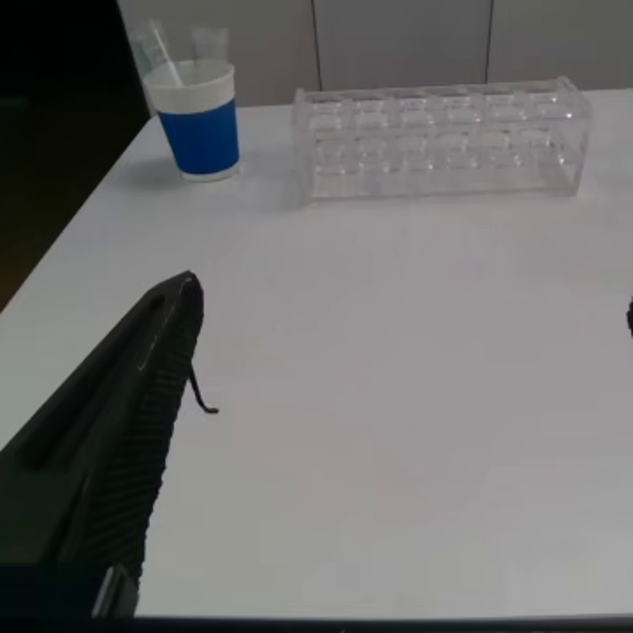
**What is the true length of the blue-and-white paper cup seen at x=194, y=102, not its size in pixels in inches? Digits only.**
4.1

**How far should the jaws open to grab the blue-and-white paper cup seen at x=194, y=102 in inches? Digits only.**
2.5

